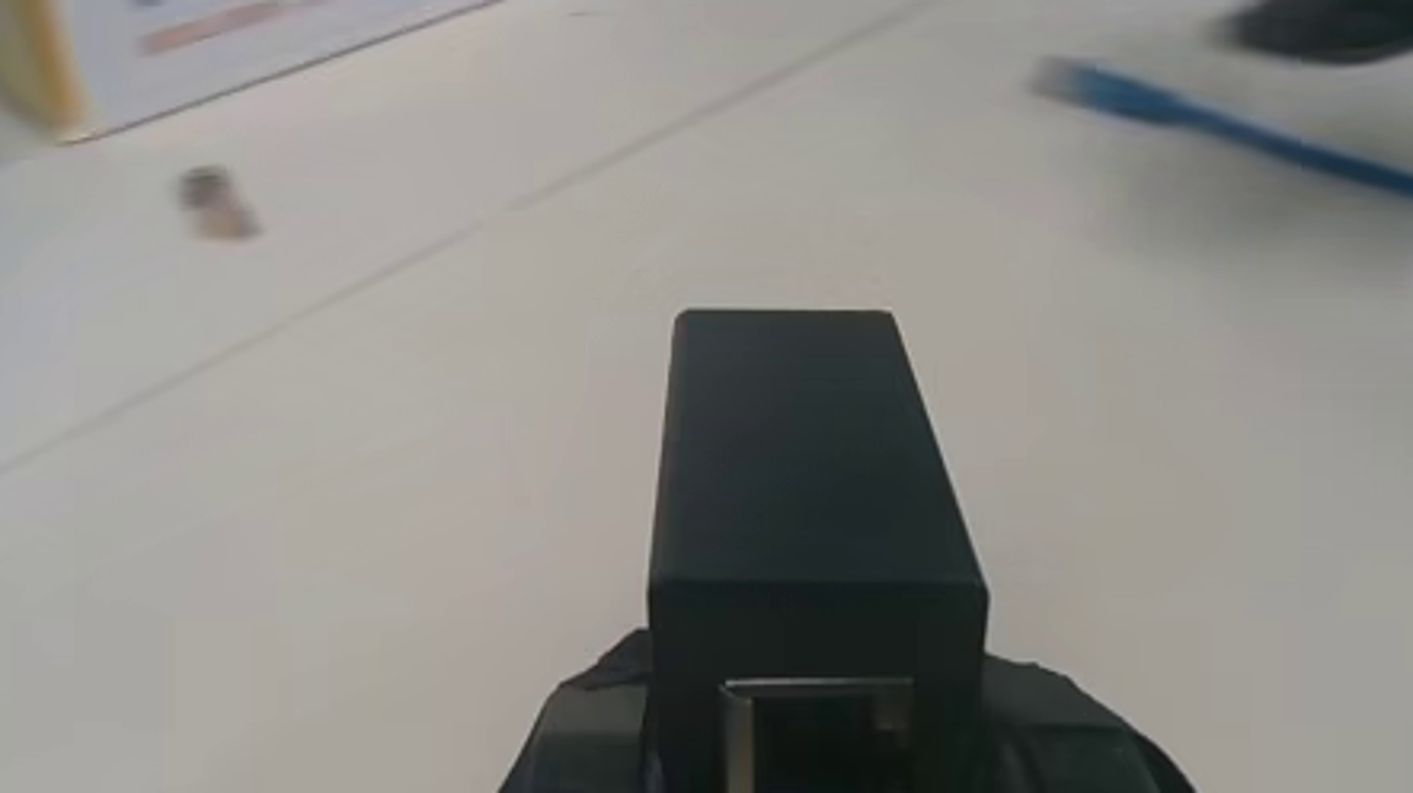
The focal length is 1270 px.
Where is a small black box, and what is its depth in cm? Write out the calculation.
Position in the image: (813, 644)
Opposite edges: (656, 754), (973, 754)
Size in the image = 973 − 656 = 317 px
True size ≈ 1.9 cm
Depth = focal length × true size ÷ size in the image = 1270 × 1.9 ÷ 317 = 7.6 cm
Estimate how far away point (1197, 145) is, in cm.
35.0
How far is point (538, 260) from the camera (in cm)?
28.8
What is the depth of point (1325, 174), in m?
0.34
